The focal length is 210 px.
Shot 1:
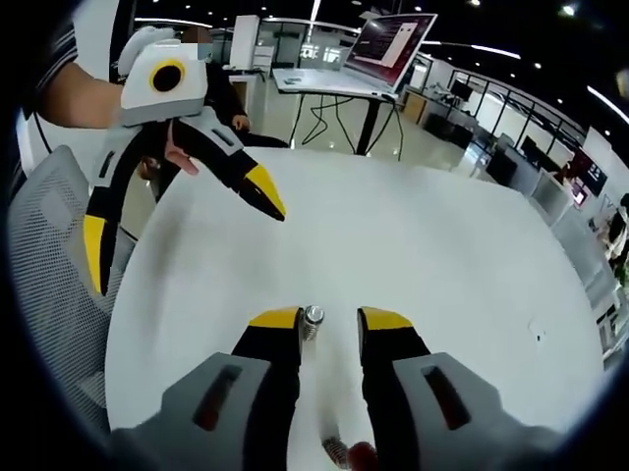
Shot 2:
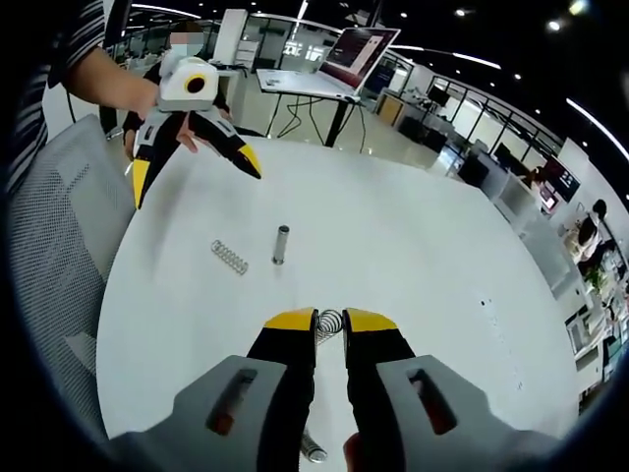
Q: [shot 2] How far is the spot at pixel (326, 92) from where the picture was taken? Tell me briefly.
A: 0.469m, roughly.
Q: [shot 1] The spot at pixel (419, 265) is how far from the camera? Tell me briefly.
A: 0.267m from the camera.
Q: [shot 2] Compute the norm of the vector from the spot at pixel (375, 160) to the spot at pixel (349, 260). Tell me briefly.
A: Around 0.447m.
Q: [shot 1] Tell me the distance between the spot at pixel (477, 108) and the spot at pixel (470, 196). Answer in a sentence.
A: It comes to 5.259m.
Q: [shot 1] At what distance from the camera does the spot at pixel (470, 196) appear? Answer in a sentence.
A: The camera is 0.490m from the spot at pixel (470, 196).
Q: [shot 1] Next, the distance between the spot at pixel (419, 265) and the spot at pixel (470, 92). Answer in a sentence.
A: The distance is about 5.186m.
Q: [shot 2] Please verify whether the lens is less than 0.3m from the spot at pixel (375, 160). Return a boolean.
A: False
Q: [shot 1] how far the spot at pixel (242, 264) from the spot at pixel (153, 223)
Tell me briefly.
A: Approximately 0.158m.
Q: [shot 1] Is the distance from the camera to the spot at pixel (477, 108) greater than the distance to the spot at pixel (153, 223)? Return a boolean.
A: True
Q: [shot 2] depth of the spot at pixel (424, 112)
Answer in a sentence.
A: It's 3.899m away.
